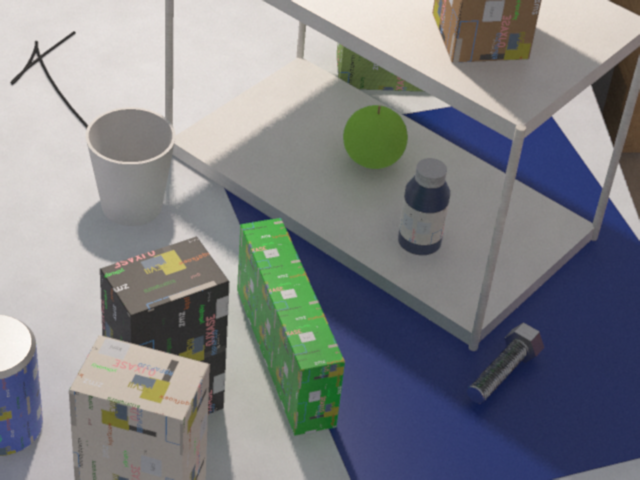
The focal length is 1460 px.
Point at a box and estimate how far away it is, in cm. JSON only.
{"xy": [289, 327], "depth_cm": 129.0}
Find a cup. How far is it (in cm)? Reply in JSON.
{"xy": [131, 182], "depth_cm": 144.9}
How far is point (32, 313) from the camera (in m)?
1.404
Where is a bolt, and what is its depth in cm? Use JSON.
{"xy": [506, 361], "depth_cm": 137.1}
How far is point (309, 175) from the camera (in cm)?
155.2
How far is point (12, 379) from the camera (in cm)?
121.3
